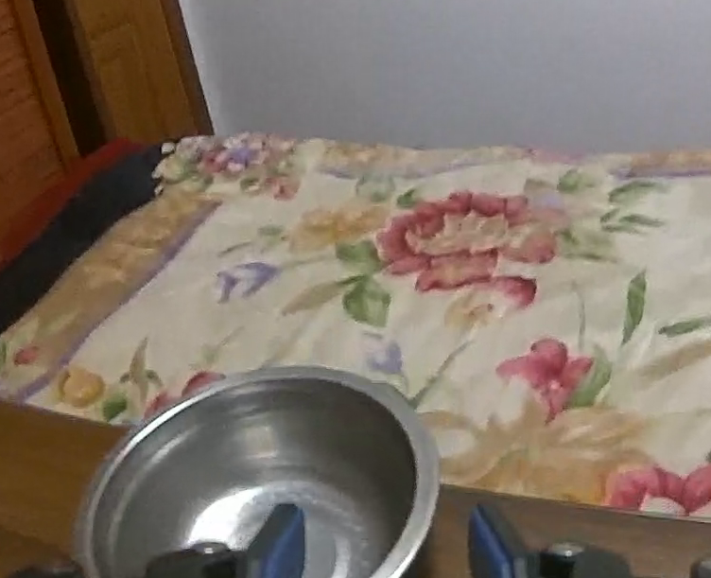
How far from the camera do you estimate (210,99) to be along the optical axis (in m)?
2.301

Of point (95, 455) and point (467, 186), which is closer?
point (95, 455)

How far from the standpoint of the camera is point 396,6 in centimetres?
186.1

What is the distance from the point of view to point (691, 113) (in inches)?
65.94

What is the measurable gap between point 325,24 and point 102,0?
669mm

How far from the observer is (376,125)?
6.922ft

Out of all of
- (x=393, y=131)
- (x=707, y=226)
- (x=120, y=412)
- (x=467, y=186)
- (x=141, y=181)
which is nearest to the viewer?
(x=120, y=412)

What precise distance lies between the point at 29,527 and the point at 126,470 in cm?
8.7

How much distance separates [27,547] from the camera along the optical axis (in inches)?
11.02

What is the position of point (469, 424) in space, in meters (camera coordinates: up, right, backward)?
(-0.131, 0.111, -0.669)

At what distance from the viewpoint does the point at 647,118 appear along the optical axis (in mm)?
1741

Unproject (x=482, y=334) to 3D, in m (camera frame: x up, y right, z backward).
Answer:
(-0.050, 0.143, -0.778)

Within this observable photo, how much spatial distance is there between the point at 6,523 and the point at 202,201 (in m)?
0.933

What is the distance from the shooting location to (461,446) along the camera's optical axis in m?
0.650

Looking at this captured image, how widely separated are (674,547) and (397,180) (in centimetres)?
101.5

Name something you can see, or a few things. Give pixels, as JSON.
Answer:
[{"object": "large bowl", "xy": [258, 491]}]

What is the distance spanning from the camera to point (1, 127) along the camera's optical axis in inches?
42.10

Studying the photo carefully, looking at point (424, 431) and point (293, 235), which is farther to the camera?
point (293, 235)
